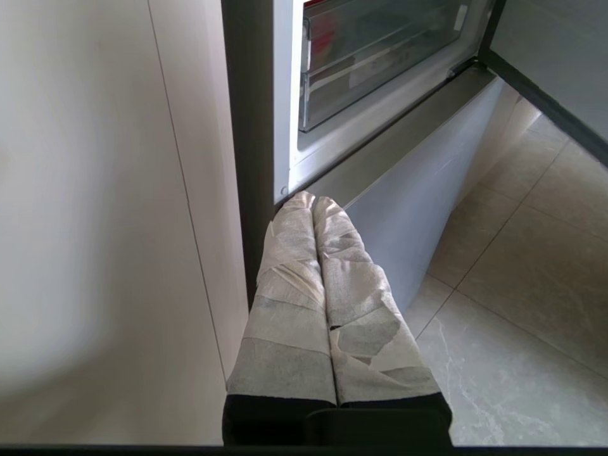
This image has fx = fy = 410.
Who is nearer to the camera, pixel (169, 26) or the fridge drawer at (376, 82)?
Pixel (169, 26).
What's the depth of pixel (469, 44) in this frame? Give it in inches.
It's 30.2 in away.
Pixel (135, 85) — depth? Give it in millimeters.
Approximately 284 mm.
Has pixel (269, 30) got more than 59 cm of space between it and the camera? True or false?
False.
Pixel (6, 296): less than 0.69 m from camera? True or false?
True.
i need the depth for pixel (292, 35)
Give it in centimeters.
Depth: 37.4 cm.
